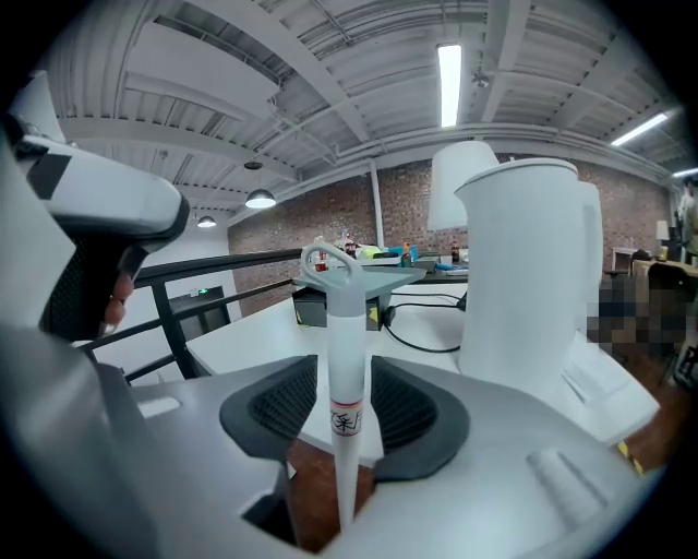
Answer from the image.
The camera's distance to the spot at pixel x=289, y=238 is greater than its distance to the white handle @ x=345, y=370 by 3.69 metres.
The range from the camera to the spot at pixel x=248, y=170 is 2.81 metres.
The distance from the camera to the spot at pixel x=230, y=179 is 2.94 metres.
